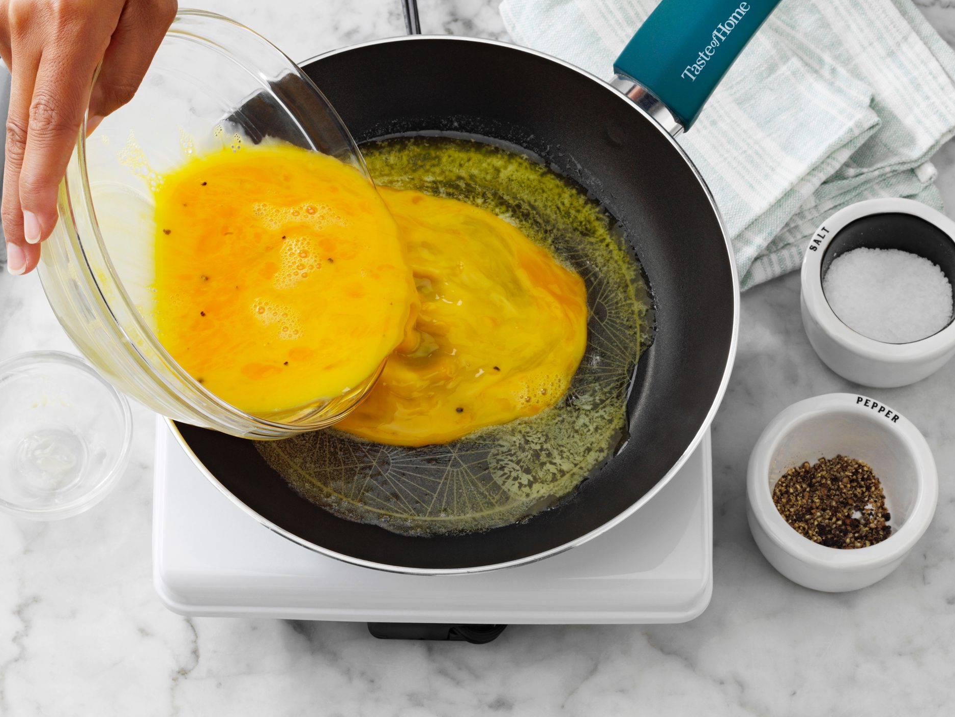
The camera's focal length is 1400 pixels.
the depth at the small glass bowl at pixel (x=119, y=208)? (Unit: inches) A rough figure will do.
23 inches
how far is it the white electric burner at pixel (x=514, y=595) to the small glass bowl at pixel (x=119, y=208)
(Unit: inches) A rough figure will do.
10 inches
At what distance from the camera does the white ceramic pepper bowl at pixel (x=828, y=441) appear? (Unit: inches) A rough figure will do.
27 inches
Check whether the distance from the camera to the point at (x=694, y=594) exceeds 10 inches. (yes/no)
Yes
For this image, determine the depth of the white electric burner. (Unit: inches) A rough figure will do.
25 inches
